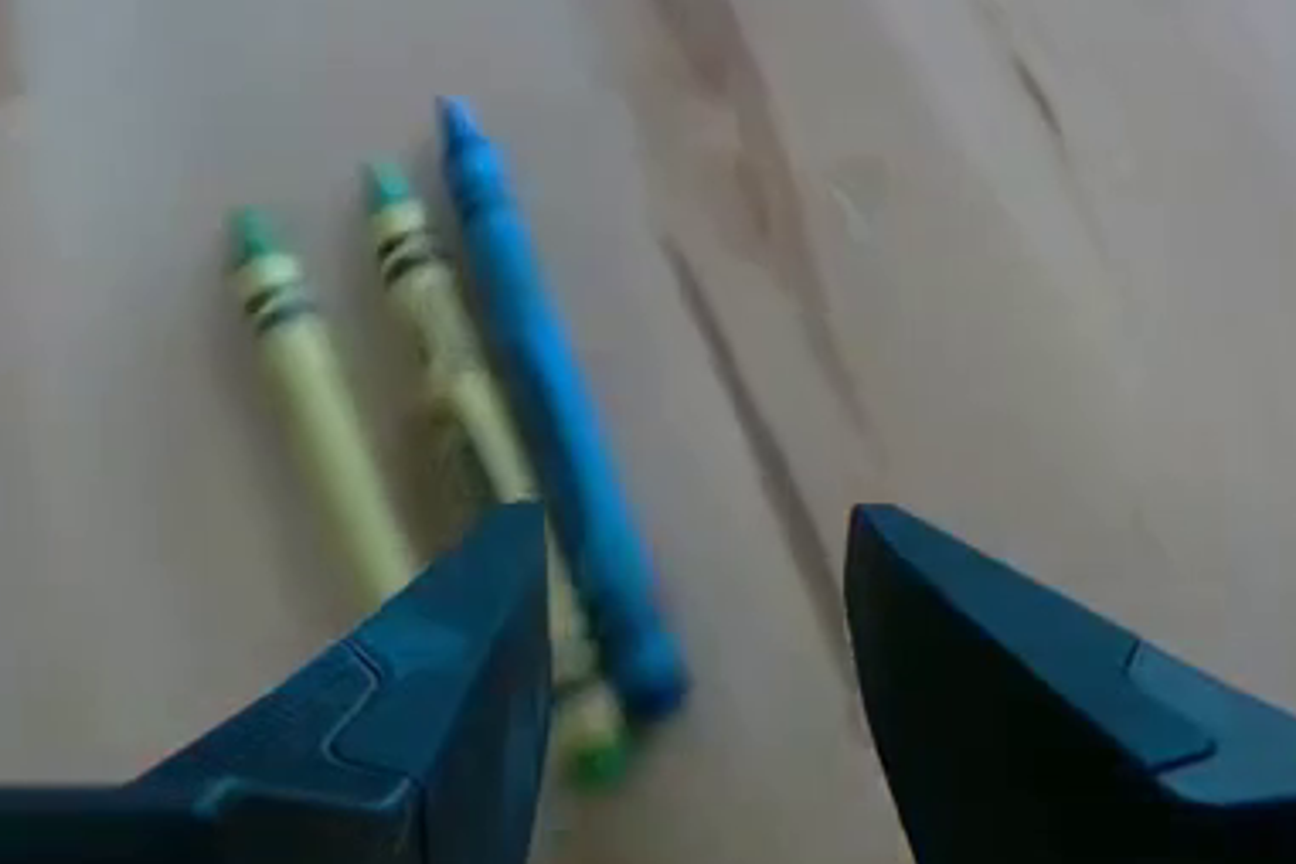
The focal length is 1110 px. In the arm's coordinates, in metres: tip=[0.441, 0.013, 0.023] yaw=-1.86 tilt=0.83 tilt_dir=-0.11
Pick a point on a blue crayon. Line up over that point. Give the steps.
Blue crayon: pixel (562, 426)
Spot straight below the gripper: (749, 625)
Offset right in the image ~ -0.022 m
Offset up in the image ~ 0.024 m
Image right, in the arm's axes = (cos(yaw), sin(yaw)) = (cos(-1.86), sin(-1.86)) = (-0.285, -0.958)
Image up, in the arm's axes = (-sin(yaw), cos(yaw)) = (0.958, -0.285)
Move = offset right * image right + offset up * image up = -0.022 * (-0.285, -0.958) + 0.024 * (0.958, -0.285) = (0.029, 0.014) m
Goal = tip + move = (0.441, 0.013) + (0.029, 0.014) = (0.470, 0.027) m
Length of the move = sqrt(0.029**2 + 0.014**2) = 0.032 m
Lined up before the move (within 0.02 m)? 0.032 >= 0.02, so no
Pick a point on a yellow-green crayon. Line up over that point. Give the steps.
Yellow-green crayon: pixel (273, 297)
Spot straight below the gripper: (749, 625)
Offset right in the image ~ -0.063 m
Offset up in the image ~ 0.047 m
Image right, in the arm's axes = (cos(yaw), sin(yaw)) = (cos(-1.86), sin(-1.86)) = (-0.285, -0.958)
Image up, in the arm's axes = (-sin(yaw), cos(yaw)) = (0.958, -0.285)
Move = offset right * image right + offset up * image up = -0.063 * (-0.285, -0.958) + 0.047 * (0.958, -0.285) = (0.063, 0.047) m
Goal = tip + move = (0.441, 0.013) + (0.063, 0.047) = (0.504, 0.060) m
Length of the move = sqrt(0.063**2 + 0.047**2) = 0.079 m
Lined up before the move (within 0.02 m)? 0.079 >= 0.02, so no
